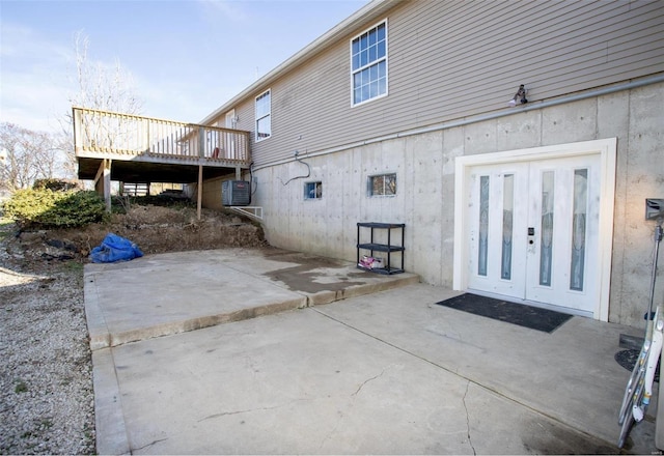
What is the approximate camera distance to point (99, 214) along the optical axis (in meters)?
9.08

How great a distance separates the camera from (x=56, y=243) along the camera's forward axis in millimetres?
8188

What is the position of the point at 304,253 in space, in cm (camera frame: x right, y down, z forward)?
(-77, 71, 949)

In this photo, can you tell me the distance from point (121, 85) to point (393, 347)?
2082cm

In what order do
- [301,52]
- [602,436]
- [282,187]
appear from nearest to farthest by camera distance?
[602,436]
[301,52]
[282,187]

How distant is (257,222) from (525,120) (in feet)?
29.2

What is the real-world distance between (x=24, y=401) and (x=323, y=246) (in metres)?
6.77

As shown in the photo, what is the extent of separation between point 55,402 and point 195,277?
3.87 metres

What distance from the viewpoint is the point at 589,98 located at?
4.23 metres

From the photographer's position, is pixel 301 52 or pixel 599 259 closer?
pixel 599 259

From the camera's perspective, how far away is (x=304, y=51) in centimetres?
862

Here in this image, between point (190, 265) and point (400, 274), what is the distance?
4.59 metres

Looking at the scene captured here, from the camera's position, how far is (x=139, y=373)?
2838 mm

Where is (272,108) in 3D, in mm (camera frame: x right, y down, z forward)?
(-1892, -3800, 10711)

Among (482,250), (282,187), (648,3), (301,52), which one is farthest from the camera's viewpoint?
(282,187)

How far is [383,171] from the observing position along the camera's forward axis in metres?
7.03

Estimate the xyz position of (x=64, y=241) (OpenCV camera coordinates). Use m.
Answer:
(-6.54, 0.34, 8.27)

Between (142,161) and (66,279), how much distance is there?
4.72 meters

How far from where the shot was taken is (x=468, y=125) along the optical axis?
5.51 meters

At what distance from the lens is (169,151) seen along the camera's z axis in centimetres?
1047

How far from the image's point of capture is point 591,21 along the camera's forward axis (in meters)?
4.16

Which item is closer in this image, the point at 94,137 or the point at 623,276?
the point at 623,276

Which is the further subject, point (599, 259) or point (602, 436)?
point (599, 259)
